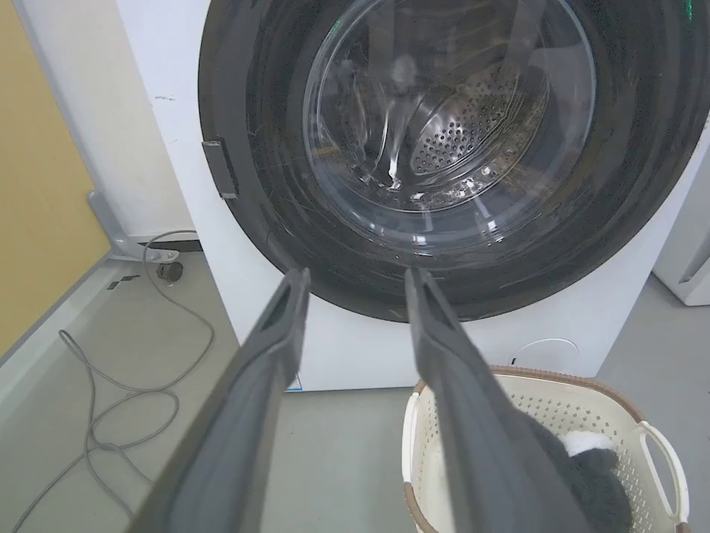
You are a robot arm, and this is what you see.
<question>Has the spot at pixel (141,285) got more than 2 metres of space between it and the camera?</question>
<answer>No</answer>
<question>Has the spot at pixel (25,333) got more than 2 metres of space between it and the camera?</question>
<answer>No</answer>
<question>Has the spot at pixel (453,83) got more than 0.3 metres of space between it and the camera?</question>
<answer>Yes</answer>
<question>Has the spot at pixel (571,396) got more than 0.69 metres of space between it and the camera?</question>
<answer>No</answer>
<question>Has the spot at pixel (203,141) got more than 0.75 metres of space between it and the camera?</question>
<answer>No</answer>
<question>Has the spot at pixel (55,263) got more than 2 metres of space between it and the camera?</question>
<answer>No</answer>
